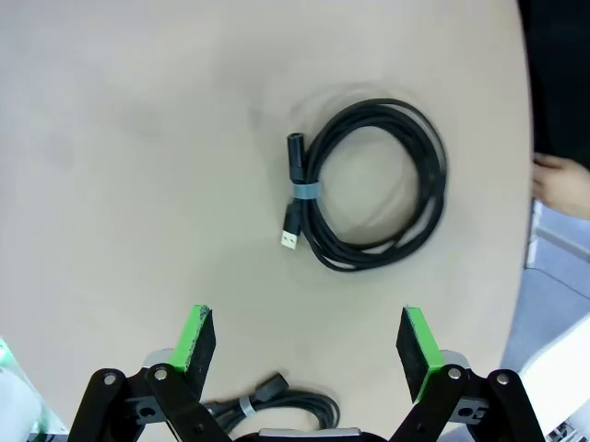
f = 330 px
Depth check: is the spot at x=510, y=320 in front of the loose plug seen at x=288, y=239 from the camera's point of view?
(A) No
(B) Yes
(A)

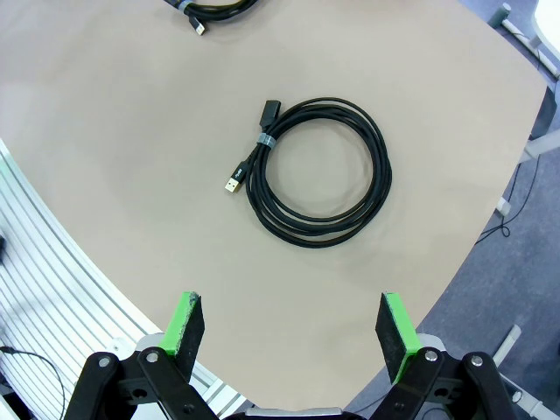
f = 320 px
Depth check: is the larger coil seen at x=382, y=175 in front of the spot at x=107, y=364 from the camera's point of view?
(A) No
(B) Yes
(A)

